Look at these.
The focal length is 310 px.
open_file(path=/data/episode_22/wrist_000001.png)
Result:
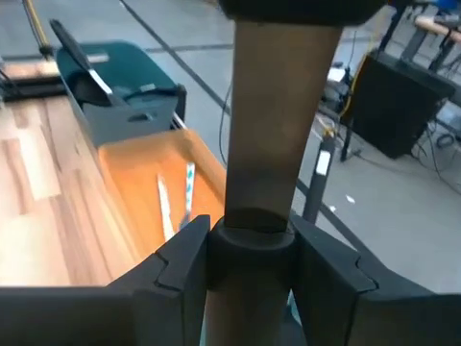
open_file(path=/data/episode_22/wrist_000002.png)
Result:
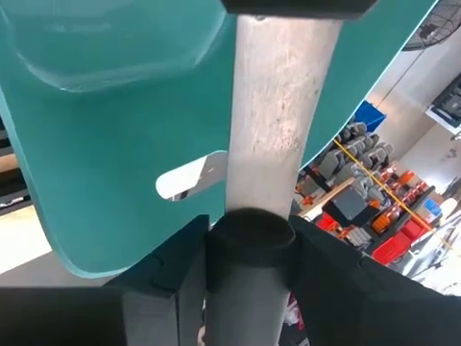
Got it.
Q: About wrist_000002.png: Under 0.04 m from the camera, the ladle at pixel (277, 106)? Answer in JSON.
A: {"answer": false}
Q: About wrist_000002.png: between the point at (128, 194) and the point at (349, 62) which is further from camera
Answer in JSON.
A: {"answer": "point at (349, 62)"}
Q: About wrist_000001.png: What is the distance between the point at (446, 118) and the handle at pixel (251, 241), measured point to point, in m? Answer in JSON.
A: {"answer_m": 2.93}
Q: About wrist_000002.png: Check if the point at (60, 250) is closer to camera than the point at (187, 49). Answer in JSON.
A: {"answer": true}
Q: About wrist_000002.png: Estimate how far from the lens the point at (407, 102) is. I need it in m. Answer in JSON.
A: {"answer_m": 4.45}
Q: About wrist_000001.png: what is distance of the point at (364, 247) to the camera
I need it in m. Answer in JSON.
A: {"answer_m": 1.69}
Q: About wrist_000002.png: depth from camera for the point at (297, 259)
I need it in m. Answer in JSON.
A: {"answer_m": 0.09}
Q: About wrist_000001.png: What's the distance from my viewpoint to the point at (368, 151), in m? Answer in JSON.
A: {"answer_m": 2.38}
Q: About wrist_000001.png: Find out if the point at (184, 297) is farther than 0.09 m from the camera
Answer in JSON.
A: {"answer": false}
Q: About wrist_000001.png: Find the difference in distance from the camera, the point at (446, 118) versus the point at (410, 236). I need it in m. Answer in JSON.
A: {"answer_m": 0.64}
